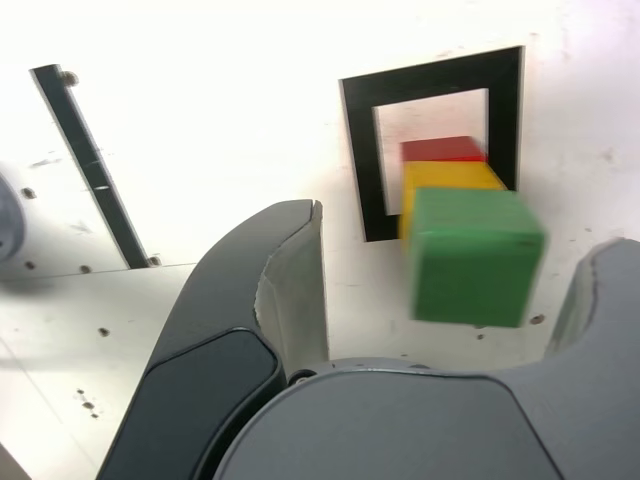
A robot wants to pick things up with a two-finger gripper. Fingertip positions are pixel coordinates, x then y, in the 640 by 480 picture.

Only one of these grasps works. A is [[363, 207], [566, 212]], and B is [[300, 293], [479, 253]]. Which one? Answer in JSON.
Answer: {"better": "A", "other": "finger_hits_object"}

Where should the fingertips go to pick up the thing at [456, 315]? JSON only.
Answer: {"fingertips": [[361, 260], [566, 219]]}

